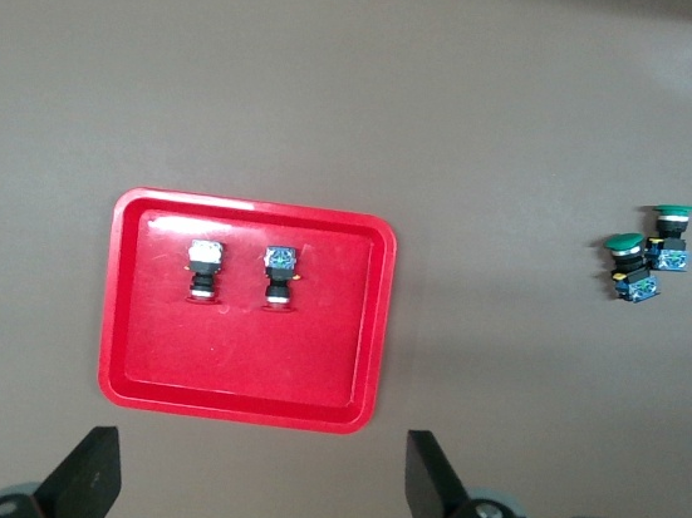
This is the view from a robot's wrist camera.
1. Quick check: width of the red tray at (x=232, y=358) in mm?
336 mm
2. What is the depth value of the red tray at (x=232, y=358) in mm?
609 mm
